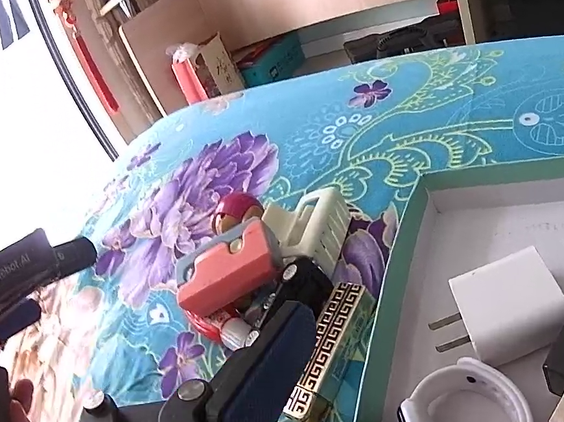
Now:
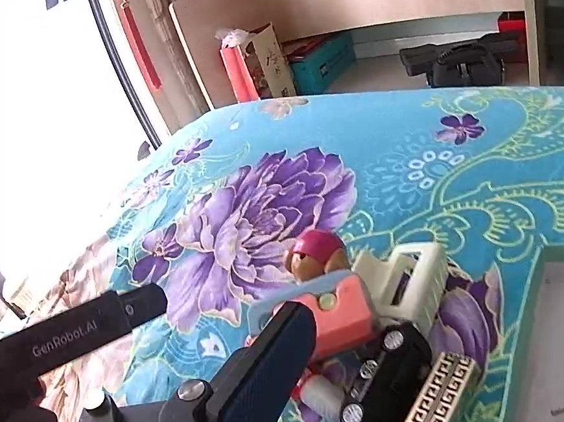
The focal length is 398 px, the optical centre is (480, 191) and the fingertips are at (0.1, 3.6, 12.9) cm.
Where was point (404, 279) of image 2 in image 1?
[306, 223]
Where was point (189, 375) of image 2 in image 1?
[140, 344]
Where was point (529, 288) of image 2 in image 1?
[406, 212]
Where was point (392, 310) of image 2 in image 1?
[293, 249]
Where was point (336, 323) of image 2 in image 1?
[240, 263]
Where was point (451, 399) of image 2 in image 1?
[342, 323]
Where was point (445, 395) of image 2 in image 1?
[337, 320]
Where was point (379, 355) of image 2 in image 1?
[278, 287]
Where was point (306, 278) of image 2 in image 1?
[224, 232]
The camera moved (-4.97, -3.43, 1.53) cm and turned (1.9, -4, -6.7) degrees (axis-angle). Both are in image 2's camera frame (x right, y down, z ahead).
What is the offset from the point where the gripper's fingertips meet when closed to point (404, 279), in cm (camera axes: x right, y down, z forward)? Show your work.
Match in image 1: (306, 223)
Lens distortion: too large to triangulate
Depth ~ 21.7 cm
Right of the camera ~ -4.2 cm
Down from the camera ~ 5.0 cm
Offset = (right, down, depth) - fingertips = (-4.2, 5.0, 21.7) - (0.1, 3.6, 12.9) = (-4.3, 1.4, 8.8) cm
Is that point where the fingertips would close? no
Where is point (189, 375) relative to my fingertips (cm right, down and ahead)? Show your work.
Match in image 1: (140, 344)
Lens distortion: too large to triangulate
Depth ~ 19.0 cm
Right of the camera ~ -19.3 cm
Down from the camera ~ 12.2 cm
Offset = (right, down, depth) - fingertips = (-19.3, 12.2, 19.0) - (0.1, 3.6, 12.9) = (-19.4, 8.6, 6.1) cm
Is that point where the fingertips would close? no
